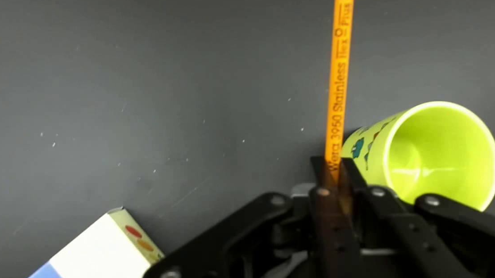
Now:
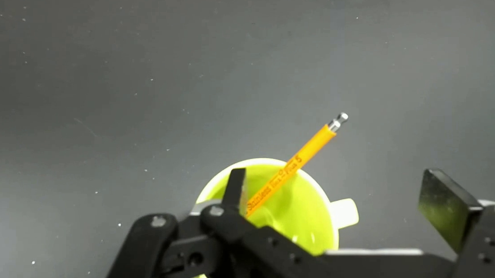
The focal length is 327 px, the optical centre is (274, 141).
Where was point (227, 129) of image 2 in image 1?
[404, 62]
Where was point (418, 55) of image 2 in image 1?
out of view
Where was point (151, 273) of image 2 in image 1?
on the gripper
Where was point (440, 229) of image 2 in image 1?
on the gripper
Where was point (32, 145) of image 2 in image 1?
[255, 41]
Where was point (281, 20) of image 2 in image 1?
out of view
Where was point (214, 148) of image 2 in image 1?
[390, 76]
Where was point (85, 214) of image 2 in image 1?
[284, 106]
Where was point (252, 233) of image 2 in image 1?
on the gripper
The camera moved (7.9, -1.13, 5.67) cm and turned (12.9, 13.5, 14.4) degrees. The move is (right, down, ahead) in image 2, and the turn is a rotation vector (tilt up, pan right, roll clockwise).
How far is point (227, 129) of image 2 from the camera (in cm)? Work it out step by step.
Match in image 1: (404, 62)
Lens distortion: small
Corrected for the turn = (404, 62) rotated by (-12.9, -13.5, -14.4) degrees = (306, 121)
Parallax in x = 306 - 227 = 79 px
Pixels from centre = 306 - 274 = 32 px
Depth = (focal length · move right - pixels from centre · move ahead) / parallax = (327 · 7.9 - 32 · 5.67) / 79 = (2583.3 - 181.44) / 79 = 2401.86 / 79 = 30.4 cm
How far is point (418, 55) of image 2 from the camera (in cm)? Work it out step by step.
Match in image 1: out of view, so can't triangulate
Depth ≈ 42.4 cm
